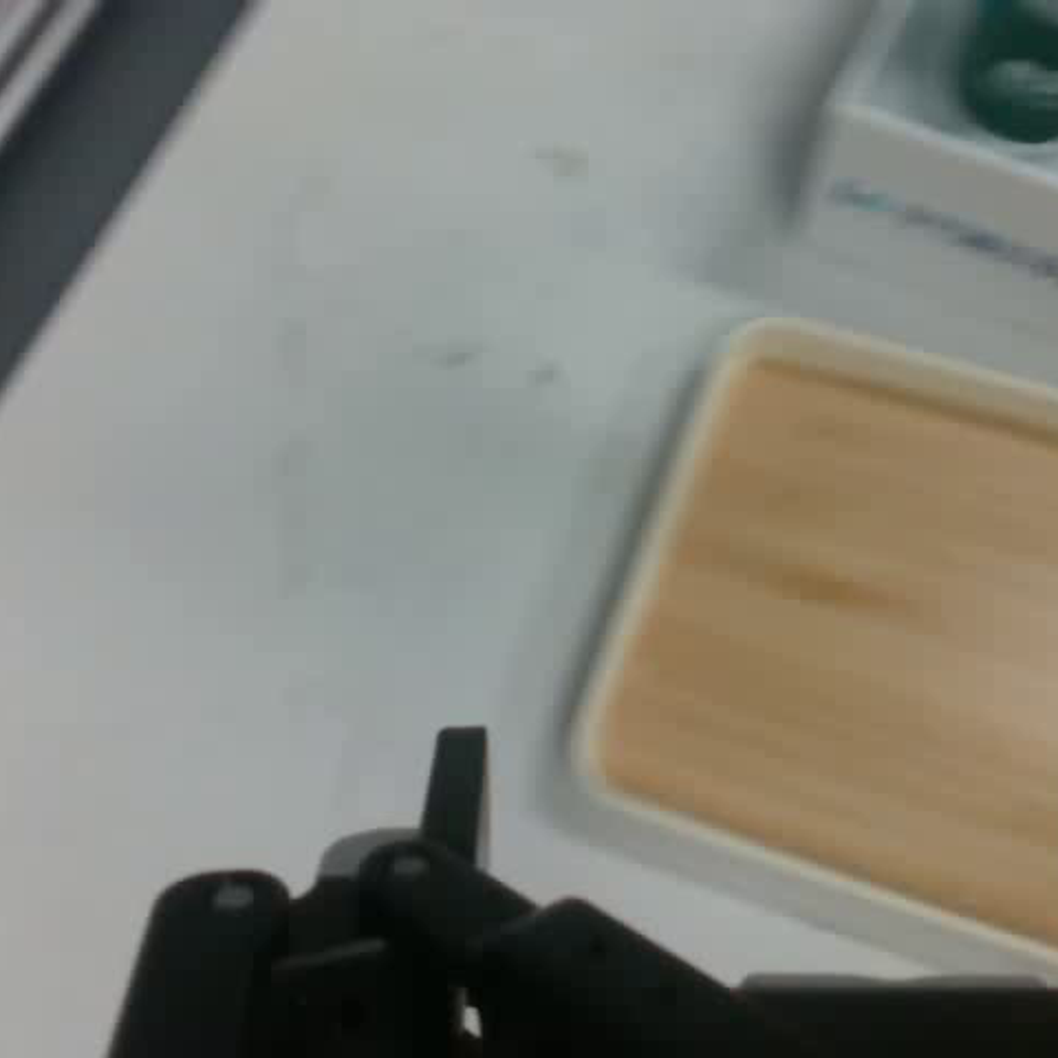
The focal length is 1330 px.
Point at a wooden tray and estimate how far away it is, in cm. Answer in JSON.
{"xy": [926, 662], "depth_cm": 45.0}
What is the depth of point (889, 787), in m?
0.43
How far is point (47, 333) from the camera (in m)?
0.51
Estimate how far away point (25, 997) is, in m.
0.42
